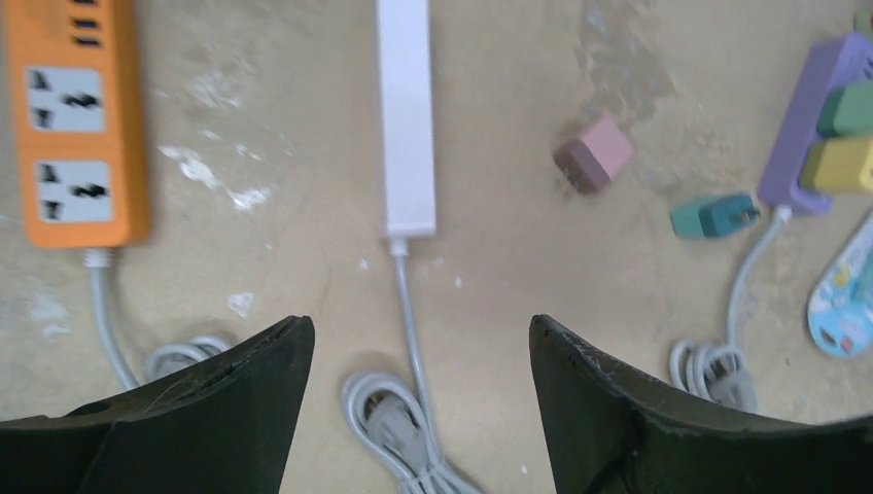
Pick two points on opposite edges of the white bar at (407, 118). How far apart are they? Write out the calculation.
True span ~ 2.9 cm
Edges: (383, 119), (432, 117)
Span in pixels = sqrt((432 - 383)**2 + (119 - 117)**2) = 49 px
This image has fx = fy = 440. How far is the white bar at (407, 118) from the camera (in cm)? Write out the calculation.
Depth = focal length * true span / span in pixels = 440 * 2.9 / 49 = 26.0 cm
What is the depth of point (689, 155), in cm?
37.9
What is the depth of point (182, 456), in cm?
7.5
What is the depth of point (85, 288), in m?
0.27
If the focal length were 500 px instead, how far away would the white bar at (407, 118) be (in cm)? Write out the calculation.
Depth = focal length * true span / span in pixels = 500 * 2.9 / 49 = 29.6 cm
